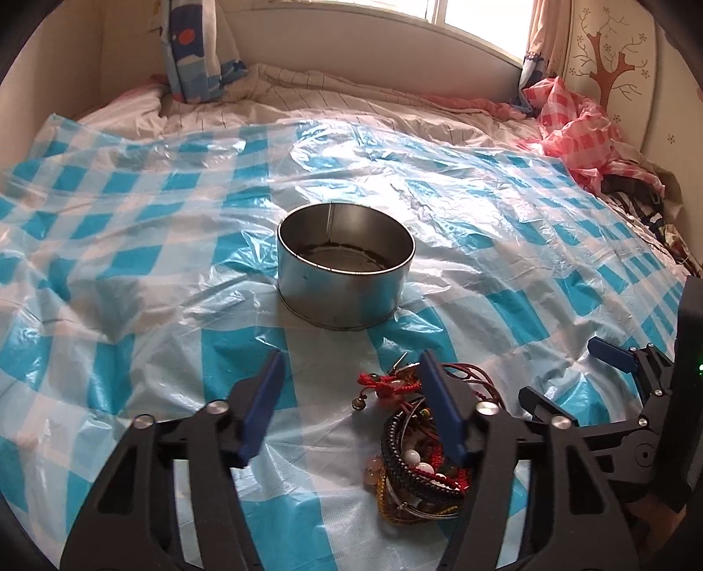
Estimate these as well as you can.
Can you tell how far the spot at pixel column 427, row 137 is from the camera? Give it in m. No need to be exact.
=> 0.70 m
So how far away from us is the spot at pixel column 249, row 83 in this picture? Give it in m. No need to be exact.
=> 0.69 m
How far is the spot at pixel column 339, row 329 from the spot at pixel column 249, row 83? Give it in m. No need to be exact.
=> 0.94 m
